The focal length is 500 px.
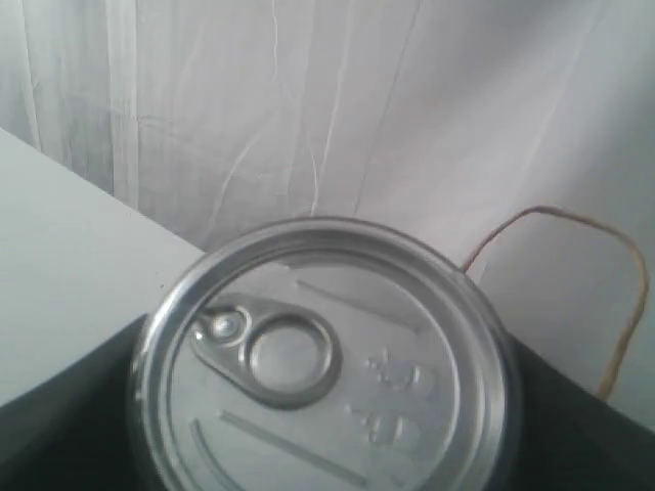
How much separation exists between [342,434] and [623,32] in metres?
0.45

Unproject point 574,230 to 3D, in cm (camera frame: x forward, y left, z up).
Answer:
(47.8, -23.3, -0.6)

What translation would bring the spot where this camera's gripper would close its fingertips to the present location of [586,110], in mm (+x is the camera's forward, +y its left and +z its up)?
(322, -227, 130)

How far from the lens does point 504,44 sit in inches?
18.17

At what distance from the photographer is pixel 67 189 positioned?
0.67 metres

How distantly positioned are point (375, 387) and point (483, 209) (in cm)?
46.9

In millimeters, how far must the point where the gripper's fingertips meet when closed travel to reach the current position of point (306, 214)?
553

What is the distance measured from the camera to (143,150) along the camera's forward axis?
80.8 cm

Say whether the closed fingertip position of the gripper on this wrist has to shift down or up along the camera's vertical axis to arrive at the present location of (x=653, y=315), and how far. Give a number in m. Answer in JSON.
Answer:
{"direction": "down", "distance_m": 0.052}

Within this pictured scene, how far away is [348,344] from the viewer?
0.303 ft

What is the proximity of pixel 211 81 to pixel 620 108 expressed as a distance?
0.48 metres

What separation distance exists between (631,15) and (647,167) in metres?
0.12

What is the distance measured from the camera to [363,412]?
0.08 meters

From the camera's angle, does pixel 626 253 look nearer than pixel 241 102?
Yes

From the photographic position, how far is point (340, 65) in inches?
22.12

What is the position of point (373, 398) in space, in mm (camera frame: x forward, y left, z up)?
(84, -8, -29)

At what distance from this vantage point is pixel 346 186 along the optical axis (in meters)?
0.62

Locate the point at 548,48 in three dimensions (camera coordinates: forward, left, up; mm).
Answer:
(442, -193, 153)

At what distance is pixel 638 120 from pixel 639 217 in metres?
0.09

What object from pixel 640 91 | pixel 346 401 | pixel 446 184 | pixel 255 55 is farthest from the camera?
pixel 255 55

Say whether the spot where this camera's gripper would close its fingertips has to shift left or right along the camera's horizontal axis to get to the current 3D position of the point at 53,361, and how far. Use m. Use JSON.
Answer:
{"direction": "left", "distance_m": 0.241}

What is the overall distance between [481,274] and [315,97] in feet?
0.91

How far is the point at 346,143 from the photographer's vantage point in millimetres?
595

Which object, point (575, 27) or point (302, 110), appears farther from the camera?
point (302, 110)

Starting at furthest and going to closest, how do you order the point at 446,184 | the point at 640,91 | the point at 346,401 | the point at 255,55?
the point at 255,55, the point at 446,184, the point at 640,91, the point at 346,401

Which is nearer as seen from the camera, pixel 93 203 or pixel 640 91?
pixel 640 91

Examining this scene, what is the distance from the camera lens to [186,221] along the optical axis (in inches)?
31.94
